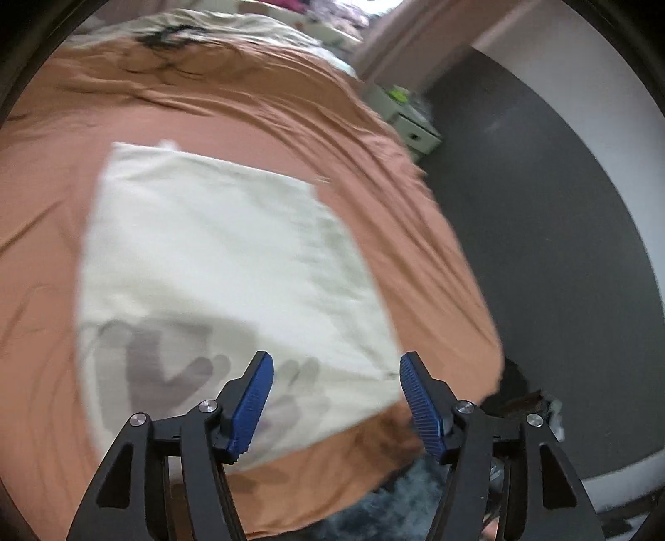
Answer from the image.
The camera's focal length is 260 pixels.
Looking at this photo, what's the depth of the orange sheet at pixel column 258, row 121?
[A] 42.1 cm [B] 76.3 cm [C] 251.5 cm [D] 138.6 cm
[A] 42.1 cm
Can you tell how far the dark grey floor at pixel column 540, row 217 is from the camera?
[A] 23.1 cm [B] 37.1 cm [C] 59.5 cm [D] 95.7 cm
[D] 95.7 cm
Find the distance between the cream garment at pixel column 216, row 266 and the camera.
[A] 13.1 cm [B] 24.9 cm
[B] 24.9 cm
